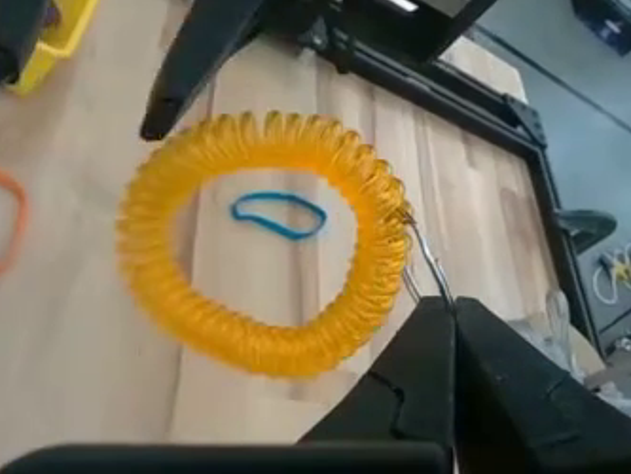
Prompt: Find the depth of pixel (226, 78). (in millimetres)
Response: I'd estimate 495 mm.

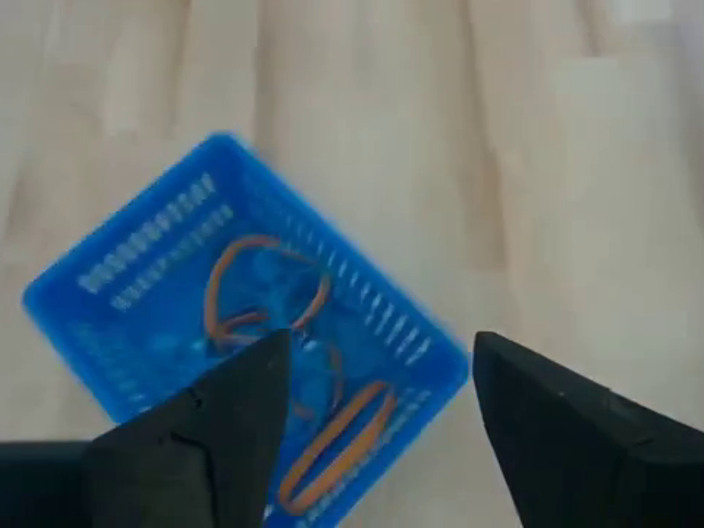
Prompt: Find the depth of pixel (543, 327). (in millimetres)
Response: I'd estimate 246 mm.

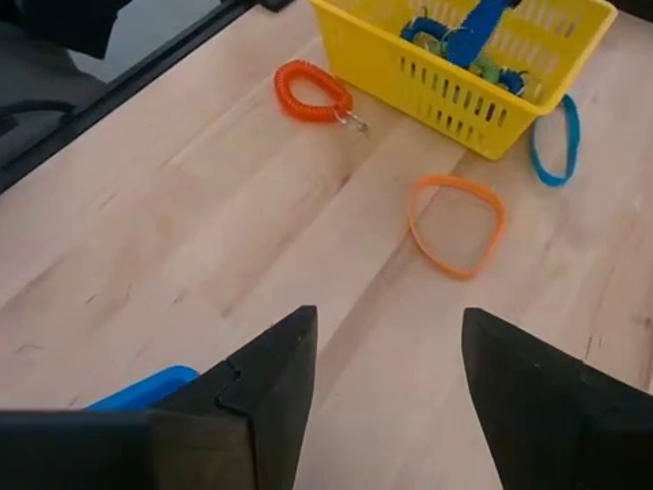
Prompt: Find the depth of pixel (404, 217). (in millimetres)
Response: I'd estimate 244 mm.

